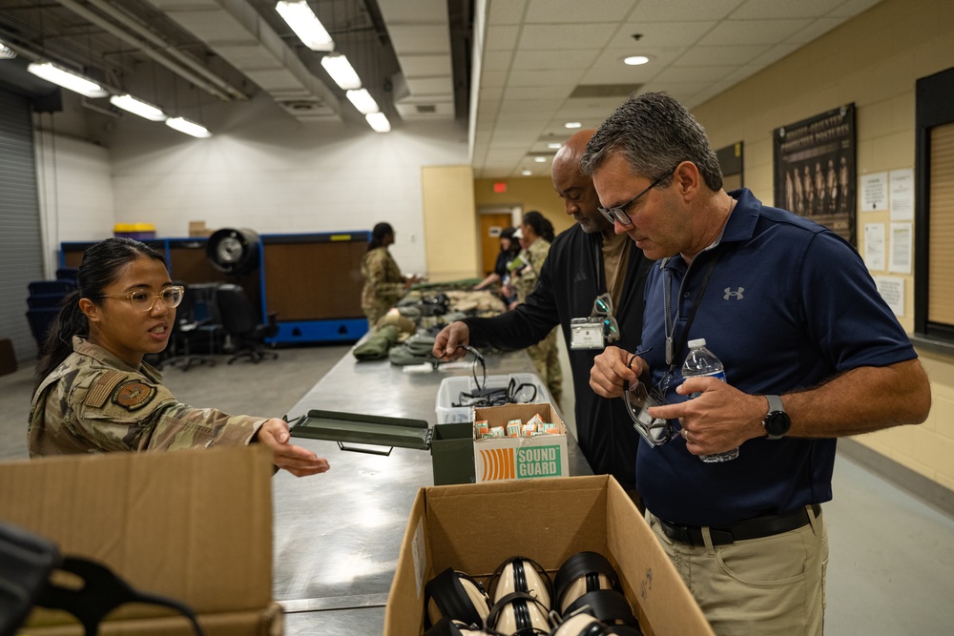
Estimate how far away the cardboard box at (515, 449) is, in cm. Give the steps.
Opposite edges: (473, 442), (567, 442)
Real size ≈ 22.9 cm
Size in the image = 567 - 473 = 94 px
Focal length ≈ 630 px
Distance = focal length · real size / size in the image = 630 · 22.9 / 94 = 153.5 cm
